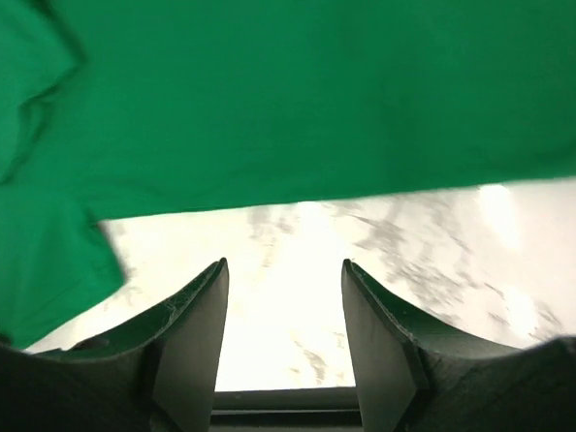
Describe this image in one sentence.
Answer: A wrist or gripper camera looks down past two black fingers at green fabric spread over a pale, grey-veined surface that looks like marble.
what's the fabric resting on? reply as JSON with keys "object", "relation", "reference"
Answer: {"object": "green fabric", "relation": "on", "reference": "white surface with grey marbling"}
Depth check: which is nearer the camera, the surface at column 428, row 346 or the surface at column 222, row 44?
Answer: The surface at column 428, row 346
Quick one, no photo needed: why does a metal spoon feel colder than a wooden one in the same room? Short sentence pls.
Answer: Metal conducts heat away from your hand faster than wood does.
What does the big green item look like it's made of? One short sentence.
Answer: It looks like soft woven or knitted fabric.
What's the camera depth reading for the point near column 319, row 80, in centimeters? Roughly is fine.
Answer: Approximately 25 cm
